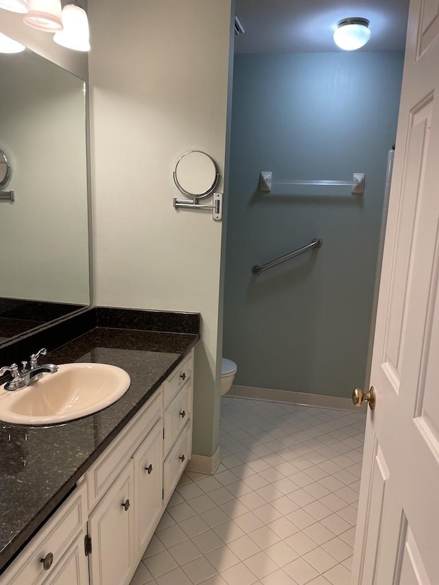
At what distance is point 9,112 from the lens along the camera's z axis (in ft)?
5.32

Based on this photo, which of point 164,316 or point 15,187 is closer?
point 15,187

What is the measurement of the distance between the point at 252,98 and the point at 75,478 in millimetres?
2648

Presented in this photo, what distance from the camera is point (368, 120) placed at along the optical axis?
2838 mm

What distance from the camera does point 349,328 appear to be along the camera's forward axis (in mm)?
3100

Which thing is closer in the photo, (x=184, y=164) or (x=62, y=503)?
(x=62, y=503)

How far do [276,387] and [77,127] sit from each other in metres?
2.22

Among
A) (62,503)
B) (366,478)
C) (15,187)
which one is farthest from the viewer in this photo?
(15,187)

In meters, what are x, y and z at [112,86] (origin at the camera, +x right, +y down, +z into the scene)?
(-0.51, -0.98, 2.10)

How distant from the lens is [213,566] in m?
1.80

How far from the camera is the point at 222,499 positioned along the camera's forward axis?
7.24 ft

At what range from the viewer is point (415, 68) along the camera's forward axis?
3.29 feet

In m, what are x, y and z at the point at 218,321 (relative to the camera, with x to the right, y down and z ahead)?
(-0.01, 0.15, 2.24)

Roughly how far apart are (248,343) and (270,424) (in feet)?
2.00

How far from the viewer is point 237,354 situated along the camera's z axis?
3.33 m

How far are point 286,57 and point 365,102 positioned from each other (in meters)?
0.59

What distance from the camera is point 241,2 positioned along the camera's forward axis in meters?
2.21

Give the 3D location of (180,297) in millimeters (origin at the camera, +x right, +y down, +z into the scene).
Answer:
(-195, 28, 2232)

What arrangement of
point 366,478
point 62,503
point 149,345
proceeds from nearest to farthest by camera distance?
point 62,503, point 366,478, point 149,345

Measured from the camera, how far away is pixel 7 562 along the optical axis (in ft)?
2.73

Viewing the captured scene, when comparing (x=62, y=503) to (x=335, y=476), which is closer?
(x=62, y=503)

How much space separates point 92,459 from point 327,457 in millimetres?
1860

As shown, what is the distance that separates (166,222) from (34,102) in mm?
751
